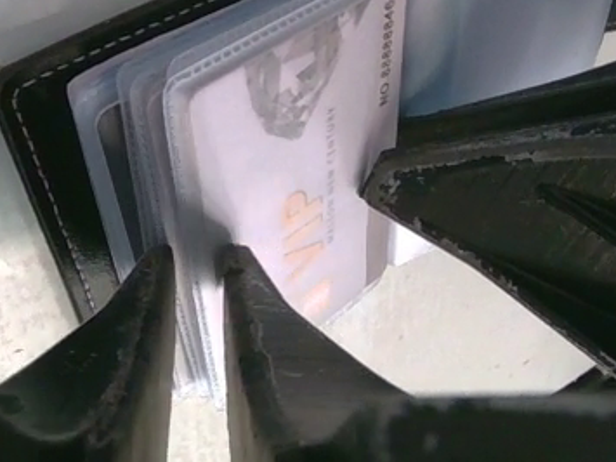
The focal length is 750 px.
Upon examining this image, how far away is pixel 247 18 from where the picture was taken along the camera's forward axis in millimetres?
130

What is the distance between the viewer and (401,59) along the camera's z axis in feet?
0.518

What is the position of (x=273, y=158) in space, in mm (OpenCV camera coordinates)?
(-7, -14, 146)

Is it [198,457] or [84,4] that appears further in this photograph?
[198,457]

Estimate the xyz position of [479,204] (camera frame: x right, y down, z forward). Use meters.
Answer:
(0.034, -0.006, 0.157)

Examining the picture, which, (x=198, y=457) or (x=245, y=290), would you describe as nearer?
(x=245, y=290)

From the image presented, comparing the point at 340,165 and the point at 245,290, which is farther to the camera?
the point at 340,165

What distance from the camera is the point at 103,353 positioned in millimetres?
90

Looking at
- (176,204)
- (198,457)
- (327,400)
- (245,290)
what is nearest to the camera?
(327,400)

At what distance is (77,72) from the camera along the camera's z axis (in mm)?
119

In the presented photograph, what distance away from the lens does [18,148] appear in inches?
4.79

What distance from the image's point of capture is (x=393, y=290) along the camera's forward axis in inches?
9.48

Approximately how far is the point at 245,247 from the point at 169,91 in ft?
0.117

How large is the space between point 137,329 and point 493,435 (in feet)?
0.230

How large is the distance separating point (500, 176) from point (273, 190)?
4.4 cm

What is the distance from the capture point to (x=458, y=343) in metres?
0.297

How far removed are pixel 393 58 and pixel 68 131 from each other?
0.226ft

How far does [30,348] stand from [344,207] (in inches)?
3.00

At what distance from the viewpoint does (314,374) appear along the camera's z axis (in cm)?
8.6

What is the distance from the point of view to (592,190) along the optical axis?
0.487 feet

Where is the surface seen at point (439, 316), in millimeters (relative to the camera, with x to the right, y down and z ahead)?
(45, 30, 273)

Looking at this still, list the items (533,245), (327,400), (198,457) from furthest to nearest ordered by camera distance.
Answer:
(198,457) → (533,245) → (327,400)

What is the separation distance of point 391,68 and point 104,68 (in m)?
0.062
